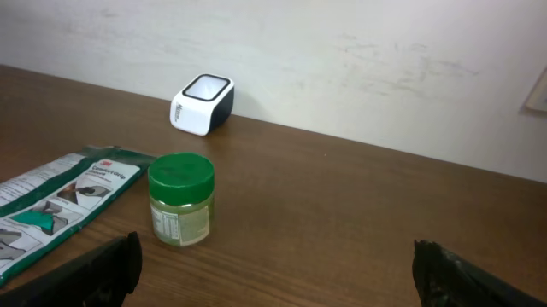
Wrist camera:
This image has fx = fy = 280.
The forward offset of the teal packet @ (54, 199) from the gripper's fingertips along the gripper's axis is 19.0 cm.
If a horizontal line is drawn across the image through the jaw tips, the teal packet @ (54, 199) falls above it.
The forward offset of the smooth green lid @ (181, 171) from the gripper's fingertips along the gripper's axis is 17.4 cm.
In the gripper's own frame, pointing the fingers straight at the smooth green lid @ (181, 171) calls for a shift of 9.1 cm to the left and 6.3 cm down.
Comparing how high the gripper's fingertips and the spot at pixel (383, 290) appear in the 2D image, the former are higher.
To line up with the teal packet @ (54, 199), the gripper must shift left.
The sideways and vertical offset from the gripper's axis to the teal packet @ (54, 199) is 25.0 cm to the left and 10.8 cm down.
